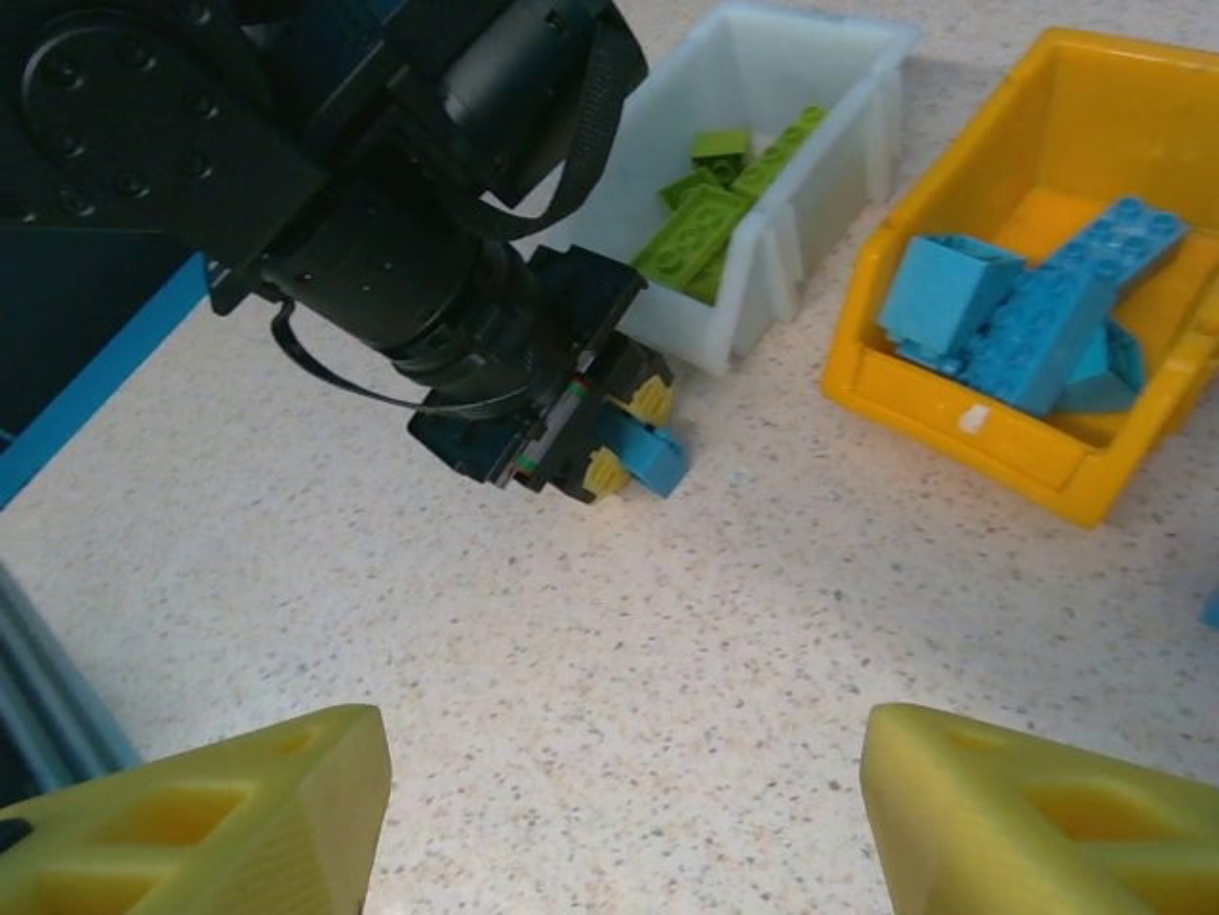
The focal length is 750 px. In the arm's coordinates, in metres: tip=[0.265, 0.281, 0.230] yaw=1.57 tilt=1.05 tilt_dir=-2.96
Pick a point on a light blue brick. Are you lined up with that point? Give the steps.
Light blue brick: pixel (955, 277)
Spot straight below the gripper: (805, 862)
Offset right in the image ~ 0.091 m
Offset up in the image ~ 0.193 m
Image right, in the arm's axes = (cos(yaw), sin(yaw)) = (cos(1.57), sin(1.57)) = (0.001, 1.000)
Image up, in the arm's axes = (-sin(yaw), cos(yaw)) = (-1.000, 0.001)
Move = offset right * image right + offset up * image up = 0.091 * (0.001, 1.000) + 0.193 * (-1.000, 0.001) = (-0.193, 0.091) m
New position = tip + move = (0.265, 0.281) + (-0.193, 0.091) = (0.072, 0.372) m
Length of the move = sqrt((-0.193)**2 + 0.091**2) = 0.213 m
Lined up (within 0.02 m)? 0.213 >= 0.02, so no
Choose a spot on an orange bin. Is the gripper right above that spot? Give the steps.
Orange bin: pixel (1098, 119)
Spot straight below the gripper: (805, 862)
Offset right in the image ~ 0.171 m
Offset up in the image ~ 0.280 m
Image right, in the arm's axes = (cos(yaw), sin(yaw)) = (cos(1.57), sin(1.57)) = (0.001, 1.000)
Image up, in the arm's axes = (-sin(yaw), cos(yaw)) = (-1.000, 0.001)
Move = offset right * image right + offset up * image up = 0.171 * (0.001, 1.000) + 0.280 * (-1.000, 0.001) = (-0.280, 0.171) m
New position = tip + move = (0.265, 0.281) + (-0.280, 0.171) = (-0.015, 0.452) m
Length of the move = sqrt((-0.280)**2 + 0.171**2) = 0.328 m
Lined up (within 0.02 m)? 0.328 >= 0.02, so no
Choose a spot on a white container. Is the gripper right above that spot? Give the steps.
White container: pixel (751, 65)
Spot straight below the gripper: (805, 862)
Offset right in the image ~ 0.031 m (measured parallel to the ground, though from here the point appears left of the landing spot)
Offset up in the image ~ 0.388 m
Image right, in the arm's axes = (cos(yaw), sin(yaw)) = (cos(1.57), sin(1.57)) = (0.001, 1.000)
Image up, in the arm's axes = (-sin(yaw), cos(yaw)) = (-1.000, 0.001)
Move = offset right * image right + offset up * image up = 0.031 * (0.001, 1.000) + 0.388 * (-1.000, 0.001) = (-0.388, 0.031) m
New position = tip + move = (0.265, 0.281) + (-0.388, 0.031) = (-0.123, 0.312) m
Length of the move = sqrt((-0.388)**2 + 0.031**2) = 0.389 m
Lined up (within 0.02 m)? 0.389 >= 0.02, so no
